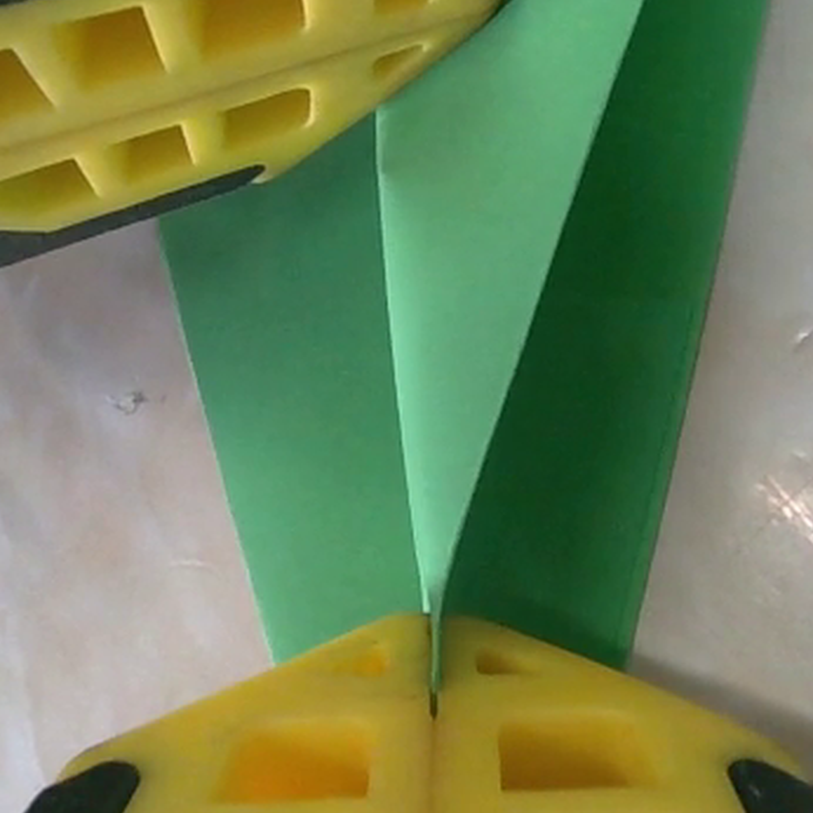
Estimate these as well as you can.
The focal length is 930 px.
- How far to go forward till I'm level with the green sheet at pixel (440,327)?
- 2.1 centimetres
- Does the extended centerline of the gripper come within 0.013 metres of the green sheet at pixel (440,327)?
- no
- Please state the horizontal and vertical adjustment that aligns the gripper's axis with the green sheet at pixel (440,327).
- right by 0.1 centimetres; up by 2.7 centimetres
